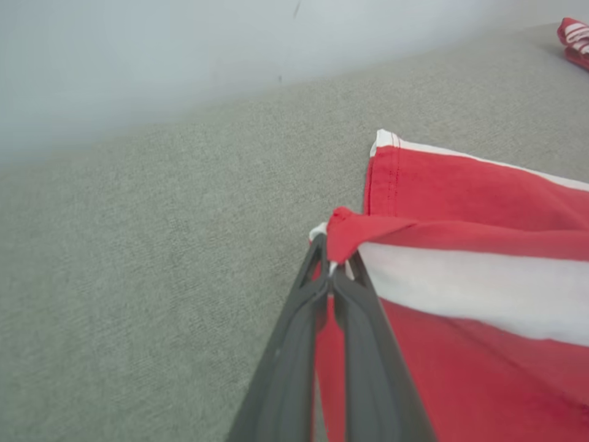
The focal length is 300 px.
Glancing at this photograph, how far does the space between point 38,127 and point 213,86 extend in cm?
20.6

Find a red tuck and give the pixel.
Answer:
(345, 236)

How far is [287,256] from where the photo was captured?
17.9 cm

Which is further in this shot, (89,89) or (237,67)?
(237,67)

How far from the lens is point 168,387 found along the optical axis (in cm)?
14.4

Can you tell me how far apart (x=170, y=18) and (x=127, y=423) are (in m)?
0.374

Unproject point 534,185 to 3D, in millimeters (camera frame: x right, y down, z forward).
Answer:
(176, -27, 199)

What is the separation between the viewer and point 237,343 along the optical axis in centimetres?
15.4

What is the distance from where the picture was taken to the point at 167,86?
39.1 cm

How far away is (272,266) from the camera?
17.6 centimetres

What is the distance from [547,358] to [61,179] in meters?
0.324

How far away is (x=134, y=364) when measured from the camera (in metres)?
0.150

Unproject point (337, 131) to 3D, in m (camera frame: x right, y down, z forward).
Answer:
(0.036, -0.073, 0.243)

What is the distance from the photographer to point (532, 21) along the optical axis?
0.563 meters

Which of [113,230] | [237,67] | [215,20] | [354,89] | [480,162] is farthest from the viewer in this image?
[237,67]

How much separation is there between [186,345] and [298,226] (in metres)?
0.090

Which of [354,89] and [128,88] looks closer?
[354,89]

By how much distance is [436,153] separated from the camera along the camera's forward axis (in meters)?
0.218
